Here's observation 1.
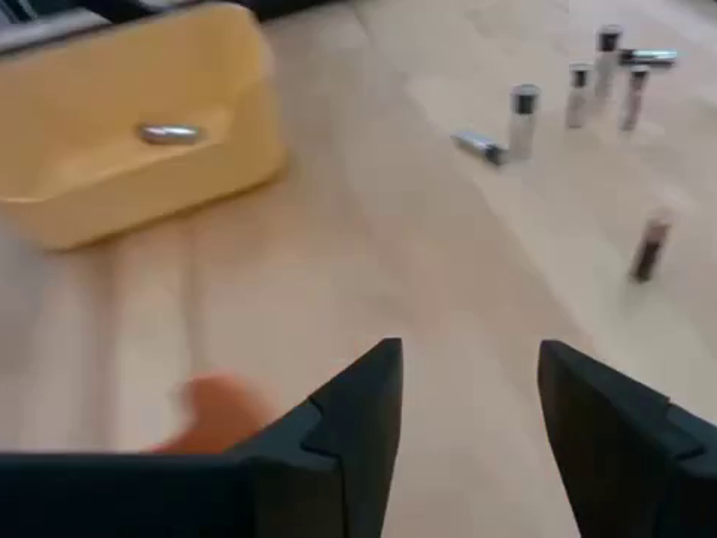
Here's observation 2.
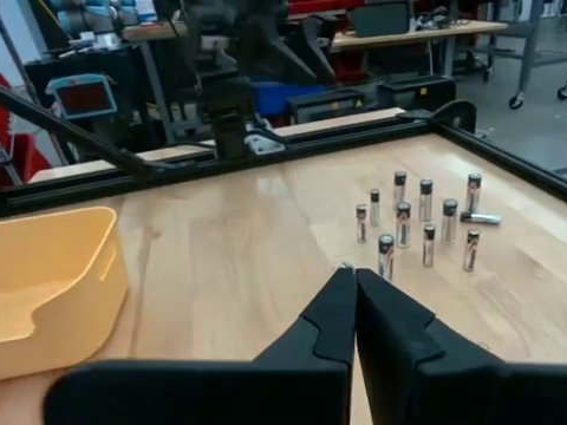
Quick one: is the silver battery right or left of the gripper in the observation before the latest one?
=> Right.
